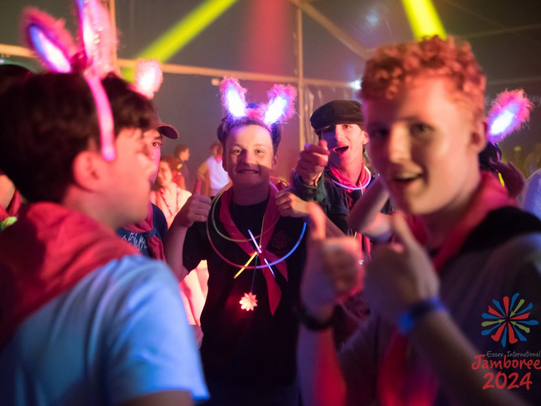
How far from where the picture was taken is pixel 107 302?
908 mm

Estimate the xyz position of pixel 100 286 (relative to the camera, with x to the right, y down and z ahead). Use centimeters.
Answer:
(-31, 16, 93)

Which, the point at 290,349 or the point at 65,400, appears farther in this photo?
the point at 290,349

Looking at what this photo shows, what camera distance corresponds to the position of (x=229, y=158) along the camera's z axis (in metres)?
2.59

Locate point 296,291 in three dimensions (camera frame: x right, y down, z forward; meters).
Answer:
(0.12, 0.41, 2.33)

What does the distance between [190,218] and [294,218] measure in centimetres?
55

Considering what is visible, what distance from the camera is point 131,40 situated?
6889 mm

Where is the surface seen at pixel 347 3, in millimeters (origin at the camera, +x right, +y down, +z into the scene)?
(1432, -3693, 9288)

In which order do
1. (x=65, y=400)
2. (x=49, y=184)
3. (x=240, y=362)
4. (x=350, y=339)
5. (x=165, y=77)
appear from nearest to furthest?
1. (x=65, y=400)
2. (x=49, y=184)
3. (x=350, y=339)
4. (x=240, y=362)
5. (x=165, y=77)

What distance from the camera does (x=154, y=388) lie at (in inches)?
34.3

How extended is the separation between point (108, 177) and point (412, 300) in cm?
69

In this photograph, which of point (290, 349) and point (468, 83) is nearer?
point (468, 83)

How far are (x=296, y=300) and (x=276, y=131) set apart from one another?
932 mm

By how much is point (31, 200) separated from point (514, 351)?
1092 mm

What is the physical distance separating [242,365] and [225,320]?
217 mm

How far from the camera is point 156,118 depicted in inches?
52.2

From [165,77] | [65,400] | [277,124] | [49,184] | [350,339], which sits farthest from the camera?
[165,77]

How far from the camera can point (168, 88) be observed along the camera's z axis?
23.9 feet

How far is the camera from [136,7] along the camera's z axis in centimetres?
692

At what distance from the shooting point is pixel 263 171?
8.28ft

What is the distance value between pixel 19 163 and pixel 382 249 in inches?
31.1

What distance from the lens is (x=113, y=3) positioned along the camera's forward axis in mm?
6533

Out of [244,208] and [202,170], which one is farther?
[202,170]
